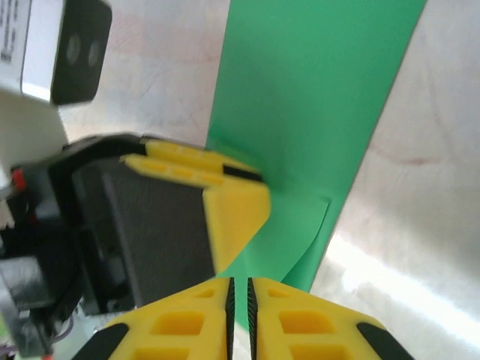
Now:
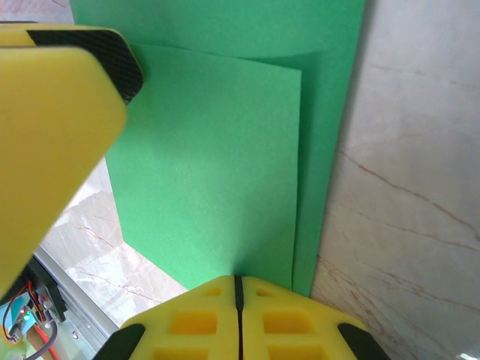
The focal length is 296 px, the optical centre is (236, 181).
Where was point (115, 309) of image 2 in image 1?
hidden
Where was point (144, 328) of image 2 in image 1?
on the gripper
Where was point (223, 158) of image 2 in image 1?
[286, 258]
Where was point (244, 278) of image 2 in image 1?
on the gripper
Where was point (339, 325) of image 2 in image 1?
on the gripper
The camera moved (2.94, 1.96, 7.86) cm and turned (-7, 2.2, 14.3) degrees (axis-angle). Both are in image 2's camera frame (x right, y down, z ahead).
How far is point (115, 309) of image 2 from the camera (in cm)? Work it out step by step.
Same point in image 1: hidden, so can't triangulate
Estimated depth ≈ 20.7 cm
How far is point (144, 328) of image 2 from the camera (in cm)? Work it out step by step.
Same point in image 1: it moves with the camera, so can't triangulate
Estimated depth ≈ 6.1 cm
